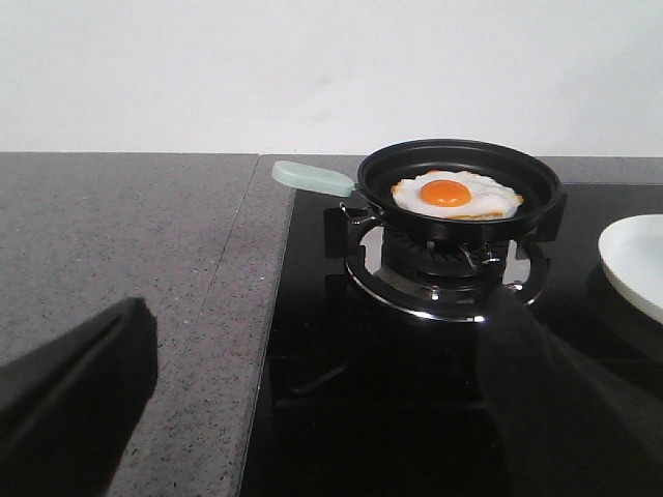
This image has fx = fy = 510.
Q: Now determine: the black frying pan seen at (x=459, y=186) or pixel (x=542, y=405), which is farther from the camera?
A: The black frying pan seen at (x=459, y=186).
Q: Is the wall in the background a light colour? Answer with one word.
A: Yes
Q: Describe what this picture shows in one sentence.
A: A black pan with a pale green handle holds a fried egg on a black stove, with a speckled grey counter to the left and part of a white plate at the right edge.
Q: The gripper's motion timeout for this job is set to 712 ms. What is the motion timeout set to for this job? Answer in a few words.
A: 712 ms
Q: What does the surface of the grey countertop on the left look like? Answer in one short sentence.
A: It is speckled with small dark and light flecks.
